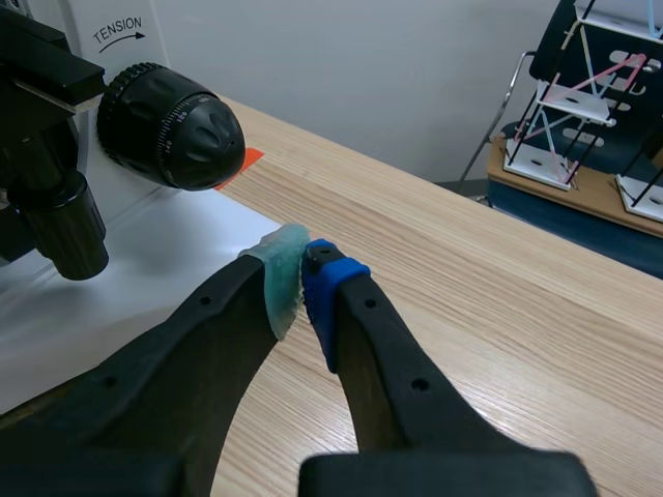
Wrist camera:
Prompt: What depth does the camera see the spot at 566,93 at? Answer in a sentence.
Response: The distance from the camera to the spot at 566,93 comes out to 849 mm.

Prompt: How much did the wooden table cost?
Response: I can't tell the table's price from the photo.

Prompt: Estimate the camera's range to the black knob at 171,128. Answer in a sentence.
Response: The camera sees the black knob at 171,128 at a depth of 180 mm.

Prompt: What distance is there between the spot at 25,161 and the black knob at 171,128? Answer in a sentence.
Response: The distance of the spot at 25,161 from the black knob at 171,128 is about 58 mm.

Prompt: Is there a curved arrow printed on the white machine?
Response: Yes, a curved arrow is printed on the white machine.

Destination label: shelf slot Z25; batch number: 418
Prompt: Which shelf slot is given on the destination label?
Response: The destination label gives shelf slot Z25.

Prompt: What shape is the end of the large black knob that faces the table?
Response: The end of the knob is rounded, like a dome.

